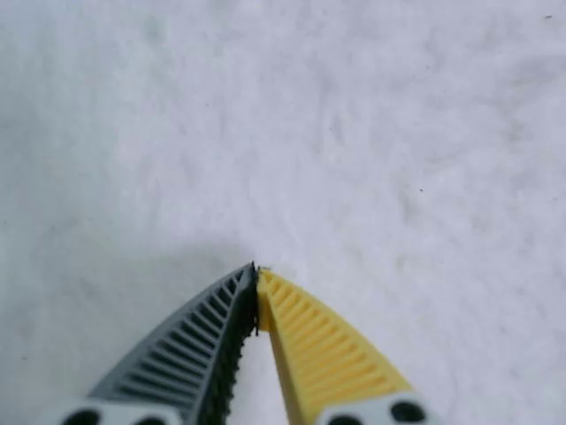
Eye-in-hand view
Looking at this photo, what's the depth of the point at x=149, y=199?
Its depth is about 148 millimetres.

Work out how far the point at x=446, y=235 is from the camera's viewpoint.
144 millimetres, roughly.

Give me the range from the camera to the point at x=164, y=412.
The camera is 73 millimetres from the point at x=164, y=412.

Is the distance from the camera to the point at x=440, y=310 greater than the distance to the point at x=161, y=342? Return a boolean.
True

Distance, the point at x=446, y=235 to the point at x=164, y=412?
Around 110 millimetres.

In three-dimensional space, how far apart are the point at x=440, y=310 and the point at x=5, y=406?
roughly 156 millimetres

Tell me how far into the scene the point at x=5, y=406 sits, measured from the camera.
Close to 139 millimetres.

